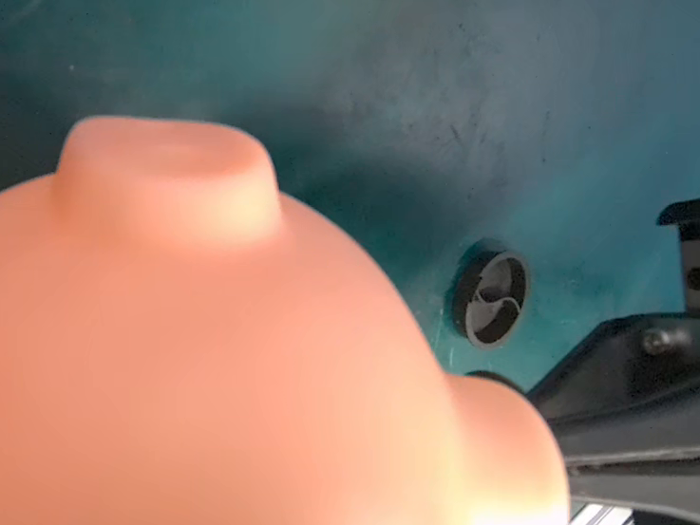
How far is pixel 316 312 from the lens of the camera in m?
0.084

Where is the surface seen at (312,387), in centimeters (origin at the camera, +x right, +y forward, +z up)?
(-0.5, 8.0, -1.4)

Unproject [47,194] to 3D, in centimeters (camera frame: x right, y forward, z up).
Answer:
(-4.2, 8.1, 0.9)

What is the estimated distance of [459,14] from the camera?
0.212 metres

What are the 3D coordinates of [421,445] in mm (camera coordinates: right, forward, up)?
(8, 90, -22)

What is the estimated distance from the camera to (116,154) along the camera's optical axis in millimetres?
77

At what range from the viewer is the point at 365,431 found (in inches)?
3.29

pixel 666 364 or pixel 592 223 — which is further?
pixel 592 223

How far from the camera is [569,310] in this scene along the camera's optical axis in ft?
1.034

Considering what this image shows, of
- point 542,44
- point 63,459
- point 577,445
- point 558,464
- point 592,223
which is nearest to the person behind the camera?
point 63,459

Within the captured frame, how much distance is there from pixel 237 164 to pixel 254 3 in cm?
9.0

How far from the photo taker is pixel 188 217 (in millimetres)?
77

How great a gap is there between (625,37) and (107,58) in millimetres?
212

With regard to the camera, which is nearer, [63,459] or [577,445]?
[63,459]

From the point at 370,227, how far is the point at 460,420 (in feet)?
0.369

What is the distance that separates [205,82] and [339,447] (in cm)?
10.3

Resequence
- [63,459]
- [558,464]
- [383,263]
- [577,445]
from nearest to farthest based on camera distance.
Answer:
1. [63,459]
2. [558,464]
3. [577,445]
4. [383,263]

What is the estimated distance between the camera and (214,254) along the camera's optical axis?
0.080 meters

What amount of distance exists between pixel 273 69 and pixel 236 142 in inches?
3.42

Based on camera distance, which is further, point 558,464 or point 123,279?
point 558,464

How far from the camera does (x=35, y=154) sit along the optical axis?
128 millimetres

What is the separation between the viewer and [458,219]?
0.243m

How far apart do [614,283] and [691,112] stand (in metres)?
0.075
